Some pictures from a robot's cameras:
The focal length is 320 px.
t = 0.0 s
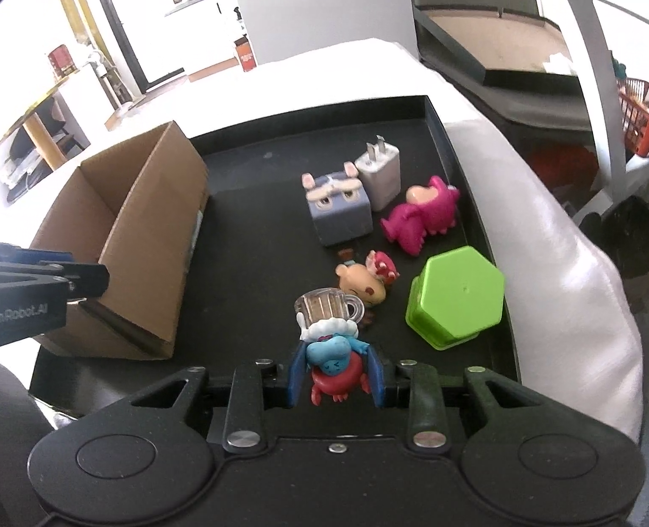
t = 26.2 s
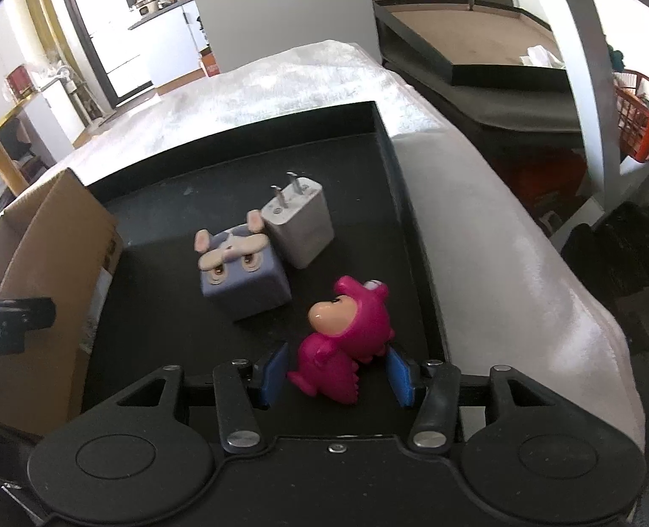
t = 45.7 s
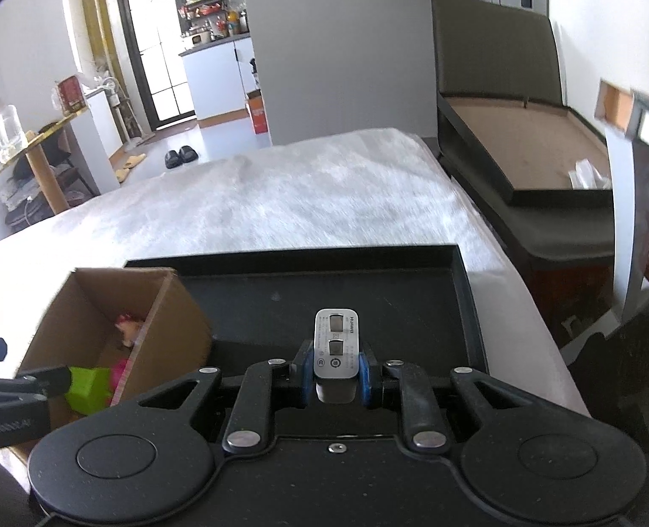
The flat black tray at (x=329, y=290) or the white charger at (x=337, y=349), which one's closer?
The white charger
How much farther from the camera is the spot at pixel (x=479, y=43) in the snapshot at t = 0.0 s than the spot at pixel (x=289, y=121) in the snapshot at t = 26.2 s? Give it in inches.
7.6 inches
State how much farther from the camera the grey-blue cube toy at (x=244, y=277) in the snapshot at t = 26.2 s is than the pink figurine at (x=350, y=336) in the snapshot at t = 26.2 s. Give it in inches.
Roughly 1.4 inches
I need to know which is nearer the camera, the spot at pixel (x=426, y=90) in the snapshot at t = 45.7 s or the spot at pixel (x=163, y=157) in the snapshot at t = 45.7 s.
The spot at pixel (x=426, y=90) in the snapshot at t = 45.7 s
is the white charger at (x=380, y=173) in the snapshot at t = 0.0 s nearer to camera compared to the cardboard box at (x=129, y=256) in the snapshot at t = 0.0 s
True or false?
False
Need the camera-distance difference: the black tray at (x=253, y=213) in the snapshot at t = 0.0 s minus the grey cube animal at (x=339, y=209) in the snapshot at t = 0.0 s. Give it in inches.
Roughly 2.6 inches
